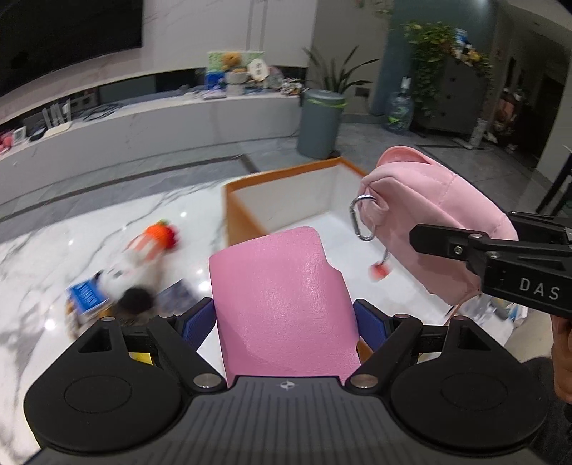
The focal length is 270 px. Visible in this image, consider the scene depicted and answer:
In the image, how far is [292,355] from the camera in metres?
0.124

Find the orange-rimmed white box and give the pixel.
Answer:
(286, 172)

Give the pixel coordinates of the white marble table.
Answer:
(54, 251)

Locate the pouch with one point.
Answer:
[430, 219]

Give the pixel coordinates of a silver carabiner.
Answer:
(363, 219)

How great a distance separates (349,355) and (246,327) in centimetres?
5.5

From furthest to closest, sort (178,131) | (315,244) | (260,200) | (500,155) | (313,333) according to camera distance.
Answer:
(500,155)
(178,131)
(260,200)
(315,244)
(313,333)

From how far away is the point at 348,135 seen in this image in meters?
2.011

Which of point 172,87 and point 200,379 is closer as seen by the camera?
point 200,379

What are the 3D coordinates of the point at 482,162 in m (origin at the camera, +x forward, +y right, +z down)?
(2.286, 2.145, -0.860)

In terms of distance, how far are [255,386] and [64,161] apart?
5.802 ft

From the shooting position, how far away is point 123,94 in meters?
1.287

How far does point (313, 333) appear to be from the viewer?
0.127 m

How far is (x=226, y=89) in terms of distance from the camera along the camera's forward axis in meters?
1.514

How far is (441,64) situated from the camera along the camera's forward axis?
1839 mm

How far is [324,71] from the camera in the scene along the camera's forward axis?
1.686 m

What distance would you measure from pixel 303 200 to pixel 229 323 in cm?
31.7

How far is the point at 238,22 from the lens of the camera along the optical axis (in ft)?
4.197

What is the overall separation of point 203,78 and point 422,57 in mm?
2025

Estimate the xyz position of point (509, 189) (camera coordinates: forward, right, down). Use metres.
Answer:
(1.931, 2.185, -0.512)

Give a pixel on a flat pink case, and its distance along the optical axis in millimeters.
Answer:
(283,300), 136 millimeters

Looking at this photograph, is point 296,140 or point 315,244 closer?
point 315,244
